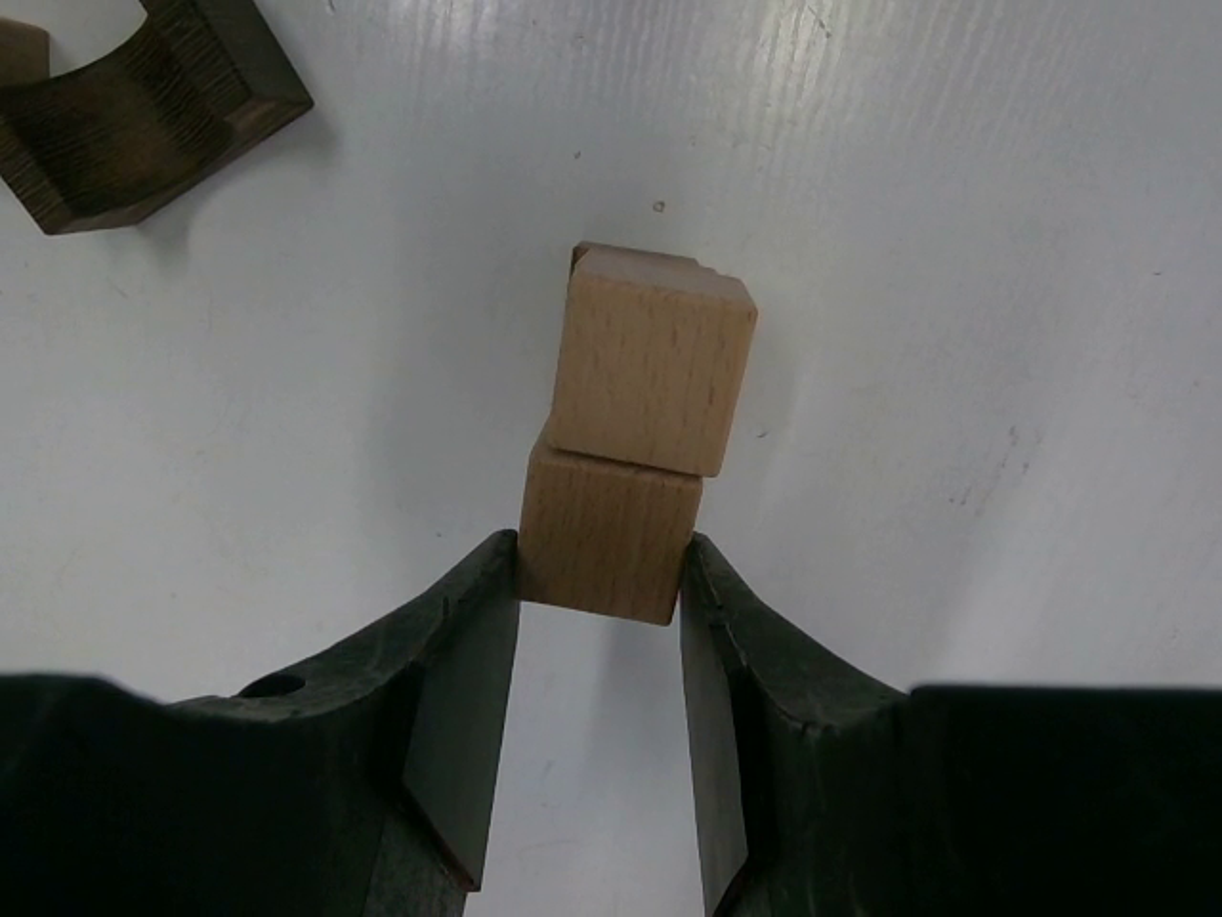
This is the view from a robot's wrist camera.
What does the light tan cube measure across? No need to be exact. about 0.03 m
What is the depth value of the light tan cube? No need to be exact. about 0.13 m
